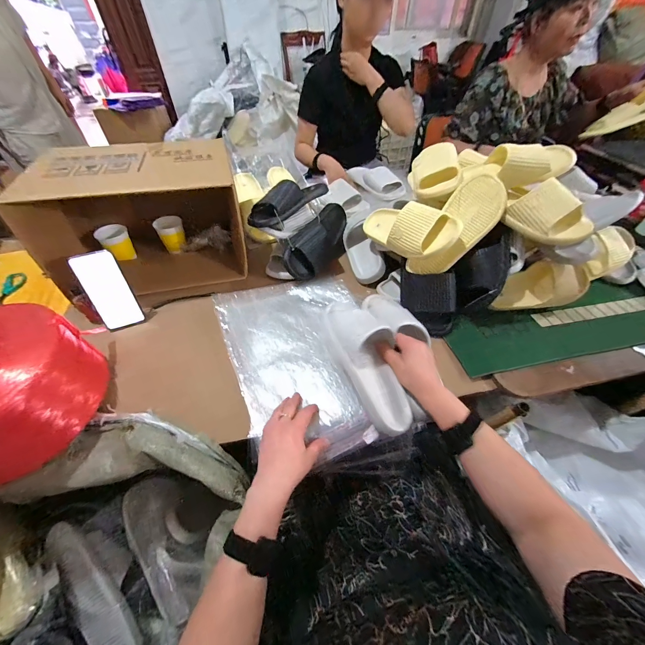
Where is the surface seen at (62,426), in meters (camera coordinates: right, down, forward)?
(-0.426, 0.170, 0.463)

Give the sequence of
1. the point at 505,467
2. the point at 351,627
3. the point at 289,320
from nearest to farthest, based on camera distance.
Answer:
the point at 351,627 < the point at 505,467 < the point at 289,320

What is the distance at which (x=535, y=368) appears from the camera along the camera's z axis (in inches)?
23.68

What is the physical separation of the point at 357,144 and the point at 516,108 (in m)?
0.68

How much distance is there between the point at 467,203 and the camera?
1.995ft

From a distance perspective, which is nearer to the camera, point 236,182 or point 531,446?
point 531,446

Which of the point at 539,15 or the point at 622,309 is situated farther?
the point at 539,15

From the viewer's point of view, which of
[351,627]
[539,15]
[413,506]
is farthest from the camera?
[539,15]

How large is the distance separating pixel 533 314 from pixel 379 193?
62.4cm

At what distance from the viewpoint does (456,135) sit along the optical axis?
1.26 m

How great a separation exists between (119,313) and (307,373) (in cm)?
42.6

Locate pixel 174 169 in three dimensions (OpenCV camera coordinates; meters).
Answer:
(-0.328, -0.339, 0.627)

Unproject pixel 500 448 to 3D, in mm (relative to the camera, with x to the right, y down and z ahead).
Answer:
(252, 178, 402)

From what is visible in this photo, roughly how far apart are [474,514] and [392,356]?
32.1cm

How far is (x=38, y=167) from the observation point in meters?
0.58

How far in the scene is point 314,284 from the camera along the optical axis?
72.4 cm

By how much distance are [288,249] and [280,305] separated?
0.461 feet

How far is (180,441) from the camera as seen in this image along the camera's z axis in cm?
42.7

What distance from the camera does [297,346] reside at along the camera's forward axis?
60.4 centimetres

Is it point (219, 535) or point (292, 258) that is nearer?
point (219, 535)

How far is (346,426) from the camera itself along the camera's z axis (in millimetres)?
494

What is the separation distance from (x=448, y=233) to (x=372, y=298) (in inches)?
7.85

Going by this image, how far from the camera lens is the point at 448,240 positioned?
0.57m
